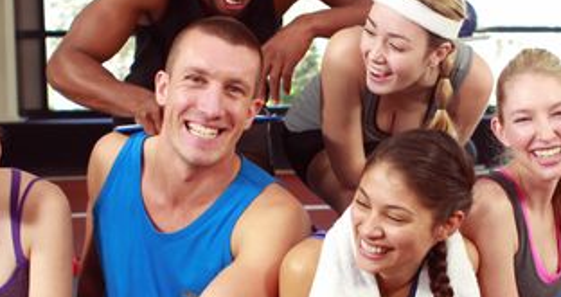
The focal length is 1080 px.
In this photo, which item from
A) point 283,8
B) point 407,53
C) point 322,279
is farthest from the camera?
point 283,8

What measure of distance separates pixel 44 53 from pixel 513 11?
3.73 metres

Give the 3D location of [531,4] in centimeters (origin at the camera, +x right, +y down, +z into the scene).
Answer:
(201, -115, 858)

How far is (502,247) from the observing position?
206cm

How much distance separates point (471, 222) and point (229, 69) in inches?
21.8

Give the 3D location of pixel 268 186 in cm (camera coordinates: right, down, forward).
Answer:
(-2, 8, 215)

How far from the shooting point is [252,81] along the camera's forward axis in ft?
6.84

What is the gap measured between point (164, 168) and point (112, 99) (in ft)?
1.40

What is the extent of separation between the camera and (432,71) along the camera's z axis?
8.20 ft

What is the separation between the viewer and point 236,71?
2060mm

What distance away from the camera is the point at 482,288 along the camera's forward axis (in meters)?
2.07

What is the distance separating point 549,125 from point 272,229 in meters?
0.58

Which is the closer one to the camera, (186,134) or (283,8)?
(186,134)

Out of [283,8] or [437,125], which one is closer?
[437,125]

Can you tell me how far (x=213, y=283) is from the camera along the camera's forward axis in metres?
1.97

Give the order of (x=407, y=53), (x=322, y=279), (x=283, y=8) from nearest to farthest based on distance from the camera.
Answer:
(x=322, y=279)
(x=407, y=53)
(x=283, y=8)

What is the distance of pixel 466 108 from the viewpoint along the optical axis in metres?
2.65

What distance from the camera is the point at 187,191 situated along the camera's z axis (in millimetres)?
2141

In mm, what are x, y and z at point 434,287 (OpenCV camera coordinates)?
(279, 251, 1942)

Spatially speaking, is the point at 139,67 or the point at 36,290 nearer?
the point at 36,290

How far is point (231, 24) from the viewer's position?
83.2 inches

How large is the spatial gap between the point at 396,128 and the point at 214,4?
22.4 inches

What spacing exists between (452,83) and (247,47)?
705 millimetres
